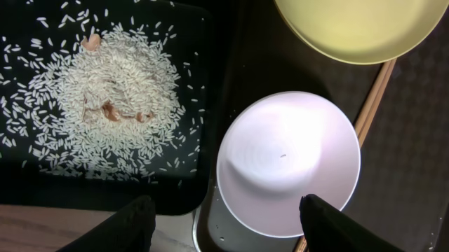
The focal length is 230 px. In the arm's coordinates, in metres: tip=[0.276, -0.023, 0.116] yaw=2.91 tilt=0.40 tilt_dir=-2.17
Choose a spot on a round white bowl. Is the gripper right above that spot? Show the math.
Round white bowl: pixel (289, 153)
Spot straight below the gripper: (206, 152)
Gap right in the picture ≈ 0.083 m
Gap up in the picture ≈ -0.003 m
Picture right, in the arm's axes = (cos(yaw), sin(yaw)) = (cos(2.91), sin(2.91)) = (-0.973, 0.230)
Picture up, in the arm's axes = (-sin(yaw), cos(yaw)) = (-0.230, -0.973)
Move = gap right · picture right + gap up · picture up = 0.083 · (-0.973, 0.230) + (-0.003) · (-0.230, -0.973) = (-0.080, 0.022) m
New position = tip + move = (0.276, -0.023) + (-0.080, 0.022) = (0.196, -0.001) m
Length of the move = √((-0.080)² + 0.022²) = 0.083 m
Lined up (within 0.02 m)? 0.083 ≥ 0.02, so no
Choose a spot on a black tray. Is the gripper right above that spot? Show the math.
Black tray: pixel (33, 188)
Spot straight below the gripper: (206, 152)
Gap right in the picture ≈ -0.142 m
Gap up in the picture ≈ -0.027 m
Picture right, in the arm's axes = (cos(yaw), sin(yaw)) = (cos(2.91), sin(2.91)) = (-0.973, 0.230)
Picture up, in the arm's axes = (-sin(yaw), cos(yaw)) = (-0.230, -0.973)
Move = gap right · picture right + gap up · picture up = -0.142 · (-0.973, 0.230) + (-0.027) · (-0.230, -0.973) = (0.144, -0.006) m
New position = tip + move = (0.276, -0.023) + (0.144, -0.006) = (0.420, -0.029) m
Length of the move = √(0.144² + (-0.006)²) = 0.144 m
Lined up (within 0.02 m)? 0.144 ≥ 0.02, so no
